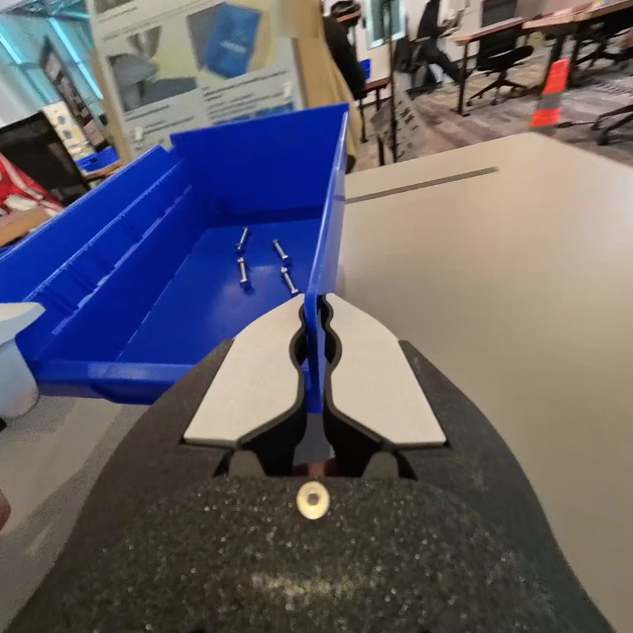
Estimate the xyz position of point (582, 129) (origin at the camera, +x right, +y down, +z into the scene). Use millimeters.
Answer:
(2266, -1590, 2260)

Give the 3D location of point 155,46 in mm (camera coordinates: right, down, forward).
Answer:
(-226, -379, 373)

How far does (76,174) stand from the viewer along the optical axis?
4.214ft

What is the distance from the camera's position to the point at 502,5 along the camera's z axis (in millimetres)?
3088

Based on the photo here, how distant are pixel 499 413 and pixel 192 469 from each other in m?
0.22

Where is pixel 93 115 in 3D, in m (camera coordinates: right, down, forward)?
(-0.843, -0.757, 1.003)

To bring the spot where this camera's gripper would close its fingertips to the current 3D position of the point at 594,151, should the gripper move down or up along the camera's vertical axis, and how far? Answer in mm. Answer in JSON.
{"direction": "up", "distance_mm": 1199}

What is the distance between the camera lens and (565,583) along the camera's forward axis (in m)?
0.04

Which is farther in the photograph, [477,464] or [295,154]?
[295,154]

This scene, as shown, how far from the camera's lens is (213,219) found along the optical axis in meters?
0.36

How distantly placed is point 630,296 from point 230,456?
35.5 cm

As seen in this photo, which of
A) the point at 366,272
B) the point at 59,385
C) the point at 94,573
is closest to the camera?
the point at 94,573

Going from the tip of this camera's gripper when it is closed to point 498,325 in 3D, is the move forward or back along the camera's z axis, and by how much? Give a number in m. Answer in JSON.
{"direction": "forward", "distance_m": 0.106}

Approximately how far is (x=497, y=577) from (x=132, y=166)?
35.6 cm

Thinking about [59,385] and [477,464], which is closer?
[477,464]

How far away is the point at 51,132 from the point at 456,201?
5.767 feet

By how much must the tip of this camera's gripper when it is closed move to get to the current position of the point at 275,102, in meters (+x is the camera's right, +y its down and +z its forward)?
(-0.058, -0.291, 0.229)

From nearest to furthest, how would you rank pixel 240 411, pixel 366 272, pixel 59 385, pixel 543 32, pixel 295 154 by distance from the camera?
1. pixel 240 411
2. pixel 59 385
3. pixel 295 154
4. pixel 366 272
5. pixel 543 32

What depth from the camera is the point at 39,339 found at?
18.2 cm

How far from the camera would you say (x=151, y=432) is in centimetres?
6.5

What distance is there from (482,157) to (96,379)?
70.4 cm

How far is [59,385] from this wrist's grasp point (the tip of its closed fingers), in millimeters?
159

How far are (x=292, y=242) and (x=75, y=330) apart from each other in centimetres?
20.7

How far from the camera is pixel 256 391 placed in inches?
2.96

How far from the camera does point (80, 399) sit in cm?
30.7

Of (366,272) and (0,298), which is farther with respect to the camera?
(366,272)

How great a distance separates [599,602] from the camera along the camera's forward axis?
0.13 m
